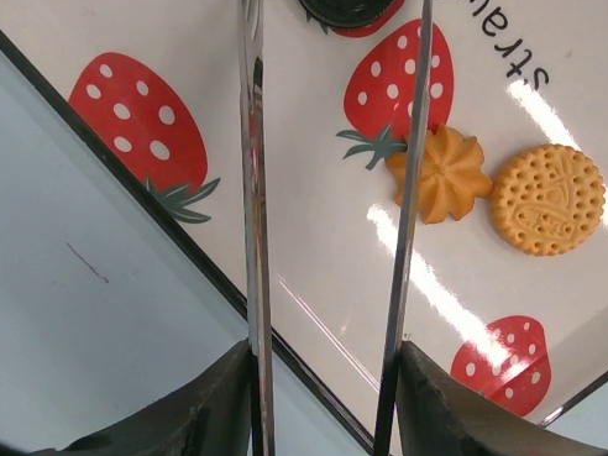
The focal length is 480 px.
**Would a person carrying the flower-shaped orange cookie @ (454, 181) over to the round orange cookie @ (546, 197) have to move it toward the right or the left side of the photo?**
right

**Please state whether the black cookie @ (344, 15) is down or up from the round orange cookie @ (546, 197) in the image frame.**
up

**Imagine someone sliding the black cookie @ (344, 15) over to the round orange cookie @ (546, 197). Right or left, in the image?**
right

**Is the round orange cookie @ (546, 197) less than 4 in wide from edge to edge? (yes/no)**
yes

